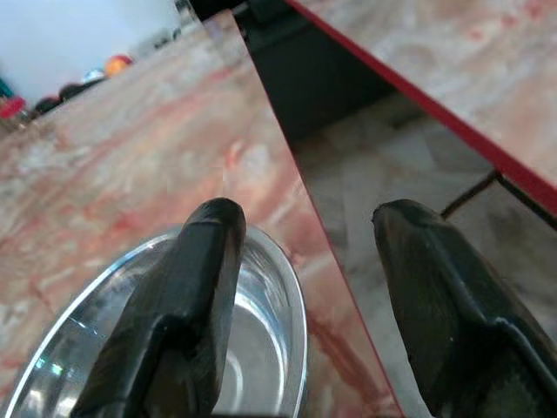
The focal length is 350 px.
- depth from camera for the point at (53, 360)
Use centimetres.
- 16.9 centimetres.
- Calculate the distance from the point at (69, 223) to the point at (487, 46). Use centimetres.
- 39.3 centimetres.
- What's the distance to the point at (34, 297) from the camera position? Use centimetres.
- 28.5 centimetres.
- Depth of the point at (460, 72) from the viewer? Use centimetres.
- 21.5 centimetres.
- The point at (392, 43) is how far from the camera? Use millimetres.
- 277 millimetres.
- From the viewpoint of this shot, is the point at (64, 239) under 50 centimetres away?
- Yes.
